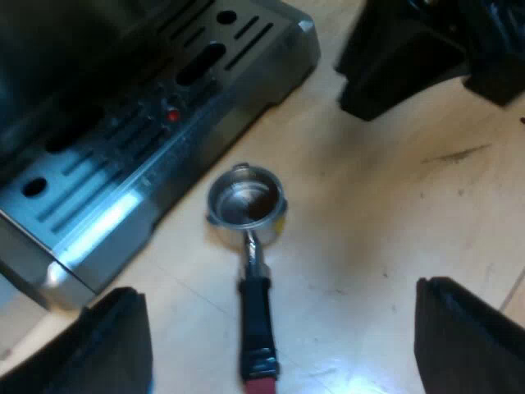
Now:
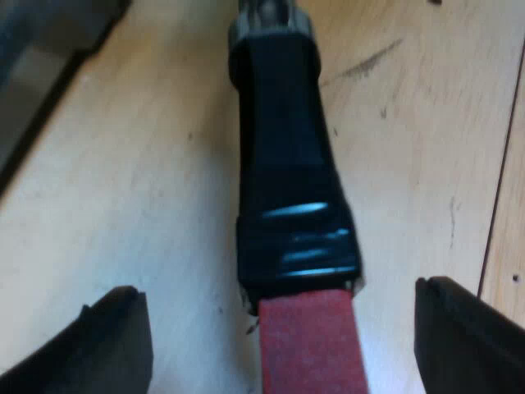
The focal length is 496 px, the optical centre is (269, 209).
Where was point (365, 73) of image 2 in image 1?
[456, 161]
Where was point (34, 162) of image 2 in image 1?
[223, 164]
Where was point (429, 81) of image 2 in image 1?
[502, 179]
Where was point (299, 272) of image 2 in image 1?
moved
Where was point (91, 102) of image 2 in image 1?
[266, 136]
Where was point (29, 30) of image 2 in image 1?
[247, 88]
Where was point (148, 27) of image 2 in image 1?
[315, 96]
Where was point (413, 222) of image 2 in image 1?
[458, 270]
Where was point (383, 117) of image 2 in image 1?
[460, 194]
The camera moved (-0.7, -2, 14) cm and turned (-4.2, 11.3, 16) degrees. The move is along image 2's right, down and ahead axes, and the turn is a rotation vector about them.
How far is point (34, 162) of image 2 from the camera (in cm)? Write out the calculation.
Same point in image 1: (223, 164)
Lens distortion: small
With the camera's turn undone = (223, 164) rotated by (4.2, -11.3, -16) degrees = (105, 154)
Parallax in x = 105 - 34 = 71 px
Pixels from centre = 105 - 269 = -164 px
Depth = (focal length × move right - pixels from centre × move ahead) / parallax = (496 × (-0.7) - (-164) × 14) / 71 = (-347.2 - (-2296)) / 71 = 1948.8 / 71 = 27.4 cm
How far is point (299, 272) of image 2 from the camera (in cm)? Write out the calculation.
Same point in image 1: it moved, so can't triangulate
Depth ≈ 10.9 cm
